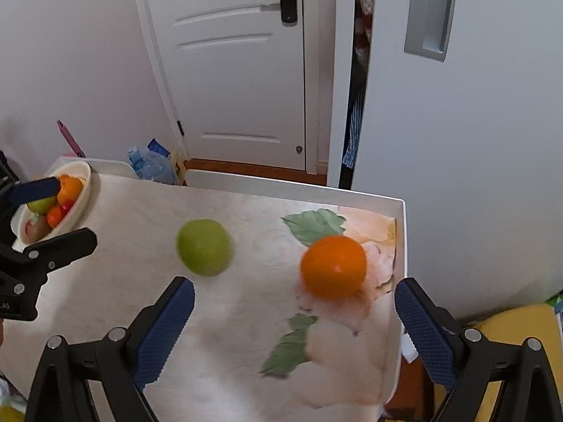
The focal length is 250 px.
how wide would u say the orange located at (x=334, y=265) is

The true width of the orange located at (x=334, y=265) is 5.7 centimeters.

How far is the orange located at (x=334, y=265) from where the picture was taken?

The orange located at (x=334, y=265) has a depth from the camera of 19.9 centimeters.

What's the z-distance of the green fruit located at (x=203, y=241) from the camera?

The camera's distance to the green fruit located at (x=203, y=241) comes out to 21.9 centimeters.

